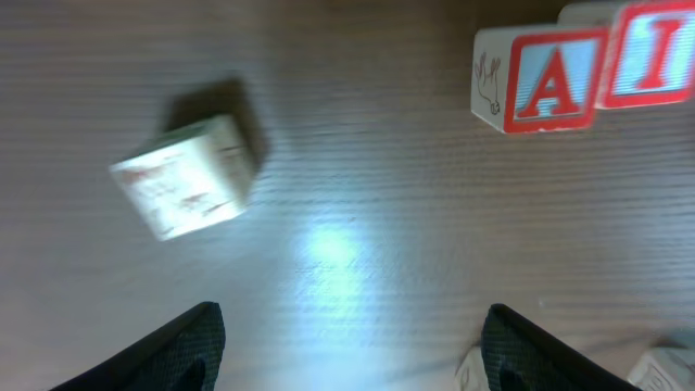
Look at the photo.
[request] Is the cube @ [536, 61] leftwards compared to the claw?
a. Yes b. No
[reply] b
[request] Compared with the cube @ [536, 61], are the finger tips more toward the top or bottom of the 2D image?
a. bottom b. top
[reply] a
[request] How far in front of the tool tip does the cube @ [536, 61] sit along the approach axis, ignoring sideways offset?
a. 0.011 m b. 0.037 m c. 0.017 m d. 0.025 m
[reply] b
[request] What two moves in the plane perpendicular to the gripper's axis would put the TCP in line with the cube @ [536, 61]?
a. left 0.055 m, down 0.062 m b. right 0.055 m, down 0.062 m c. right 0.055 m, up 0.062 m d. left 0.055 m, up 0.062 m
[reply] c
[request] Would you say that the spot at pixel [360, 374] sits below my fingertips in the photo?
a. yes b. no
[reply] a
